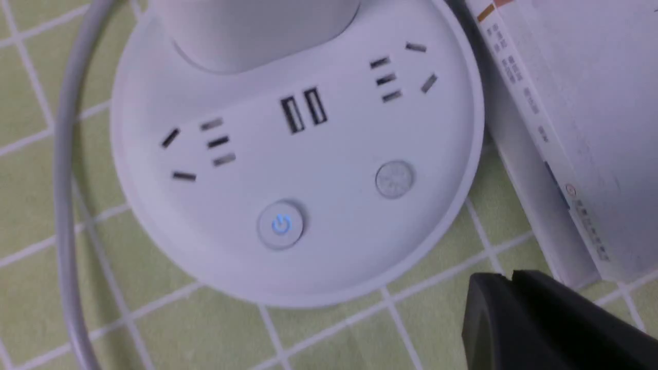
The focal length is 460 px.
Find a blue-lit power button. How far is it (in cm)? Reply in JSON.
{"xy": [279, 220], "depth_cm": 15.6}
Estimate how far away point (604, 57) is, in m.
0.17
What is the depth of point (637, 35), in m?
0.18
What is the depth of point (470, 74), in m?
0.17
